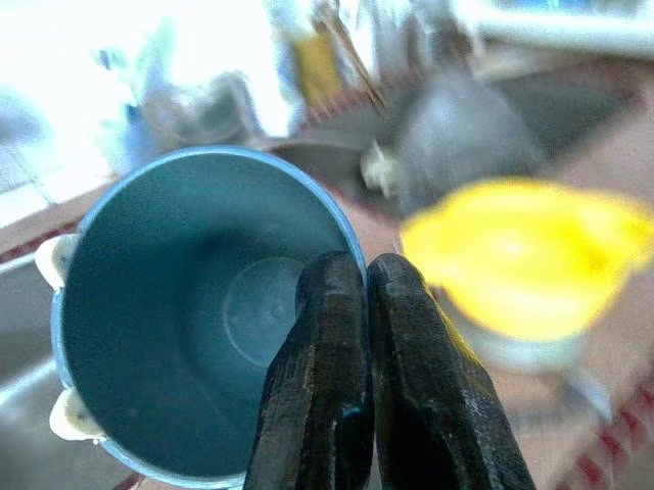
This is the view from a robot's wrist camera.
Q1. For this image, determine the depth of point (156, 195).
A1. Point (156, 195) sits 11.5 cm from the camera.

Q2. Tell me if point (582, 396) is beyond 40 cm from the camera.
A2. no

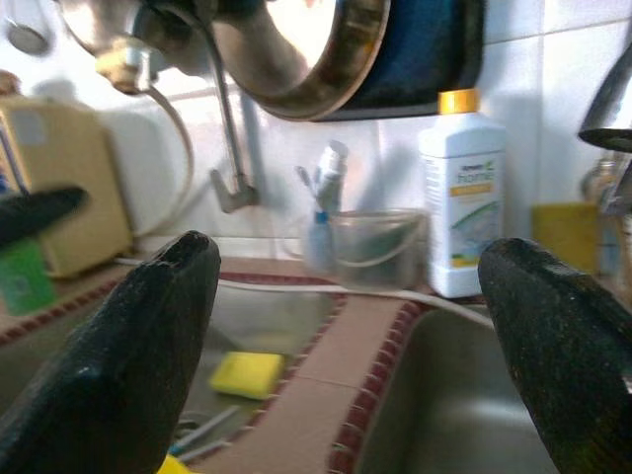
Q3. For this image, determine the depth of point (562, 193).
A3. Point (562, 193) sits 46.1 cm from the camera.

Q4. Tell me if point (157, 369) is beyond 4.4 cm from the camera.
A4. yes

